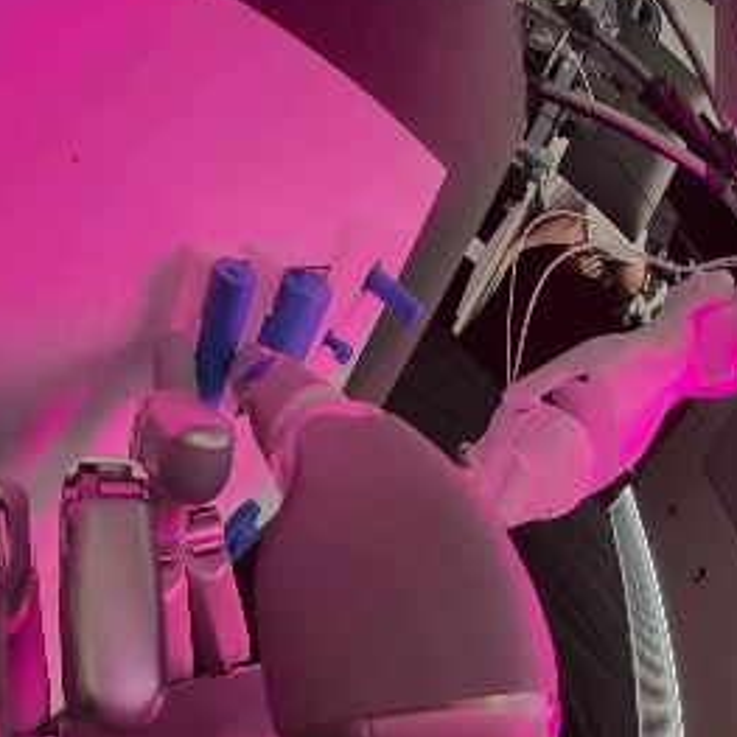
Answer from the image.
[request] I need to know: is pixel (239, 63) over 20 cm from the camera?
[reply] no
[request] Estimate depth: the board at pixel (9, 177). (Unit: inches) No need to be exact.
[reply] 2 in
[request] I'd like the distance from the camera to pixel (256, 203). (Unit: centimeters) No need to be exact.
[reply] 14 cm
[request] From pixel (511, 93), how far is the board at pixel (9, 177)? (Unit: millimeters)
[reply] 512 mm
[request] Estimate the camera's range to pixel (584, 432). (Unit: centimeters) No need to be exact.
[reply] 34 cm
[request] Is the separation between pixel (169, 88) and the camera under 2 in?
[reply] no
